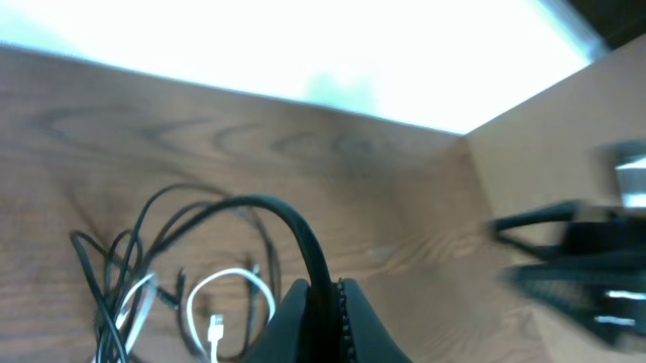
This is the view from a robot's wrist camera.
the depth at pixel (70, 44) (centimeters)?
40.5 cm
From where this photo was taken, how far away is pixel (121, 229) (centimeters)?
38.3 cm
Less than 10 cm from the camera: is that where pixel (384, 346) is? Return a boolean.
true
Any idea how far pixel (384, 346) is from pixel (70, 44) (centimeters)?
51.8 cm
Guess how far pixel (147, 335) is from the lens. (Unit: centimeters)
35.9 cm
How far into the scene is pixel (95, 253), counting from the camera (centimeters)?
35.9 cm
